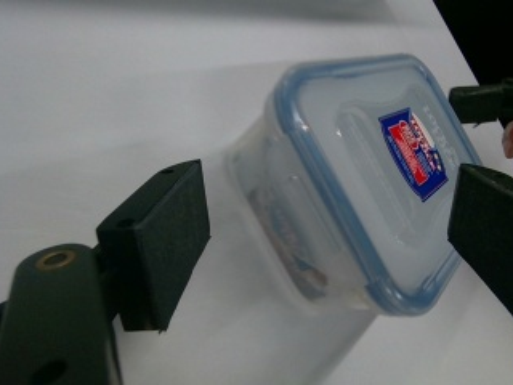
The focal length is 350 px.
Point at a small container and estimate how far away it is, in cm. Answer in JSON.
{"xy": [355, 148], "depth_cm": 12.1}
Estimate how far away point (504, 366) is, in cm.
23.4
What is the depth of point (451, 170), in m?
0.163
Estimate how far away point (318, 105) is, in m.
0.116
